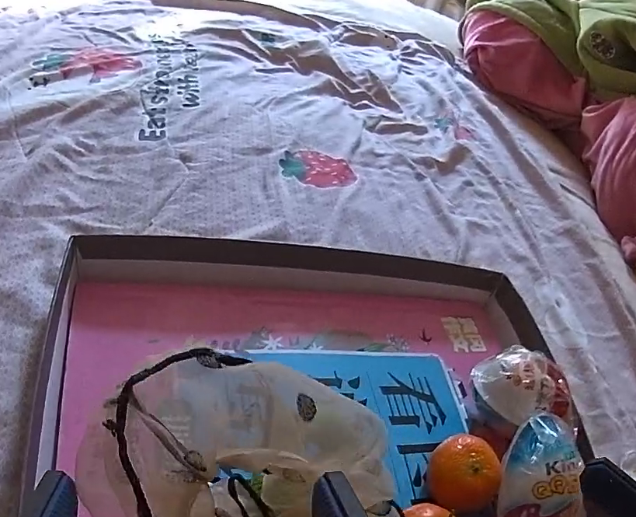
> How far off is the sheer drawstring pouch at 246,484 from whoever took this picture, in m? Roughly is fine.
Depth: 0.11 meters.
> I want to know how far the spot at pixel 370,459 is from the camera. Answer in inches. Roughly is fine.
Maybe 5 inches.
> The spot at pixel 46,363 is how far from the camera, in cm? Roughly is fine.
Maybe 19 centimeters.
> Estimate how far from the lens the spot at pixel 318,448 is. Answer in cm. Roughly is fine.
Around 12 centimeters.
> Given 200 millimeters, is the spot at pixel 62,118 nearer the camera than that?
No
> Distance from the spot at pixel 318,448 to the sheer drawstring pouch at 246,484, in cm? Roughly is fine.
roughly 2 centimeters
